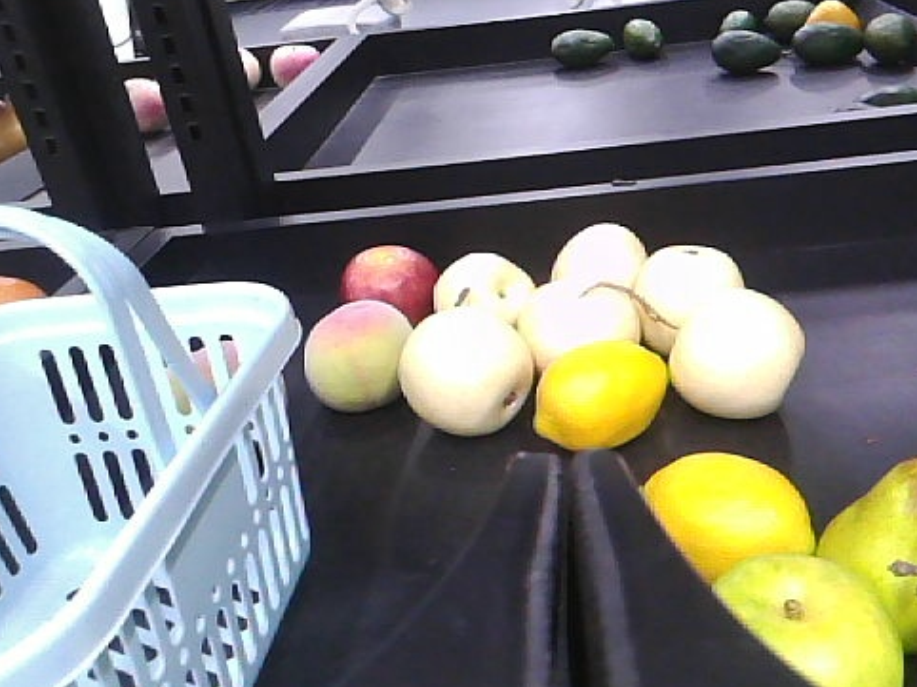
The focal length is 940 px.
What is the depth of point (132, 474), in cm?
53.4
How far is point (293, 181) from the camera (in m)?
0.907
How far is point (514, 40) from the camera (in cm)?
156.3
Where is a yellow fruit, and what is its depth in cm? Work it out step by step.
Location: (604, 389)
Edge pixels: (537, 395), (663, 395)
Size in pixels = 663 − 537 = 126 px
Real size ≈ 7.7 cm
Distance from the camera = focal length × real size ÷ size in pixels = 940 × 7.7 ÷ 126 = 57.4 cm
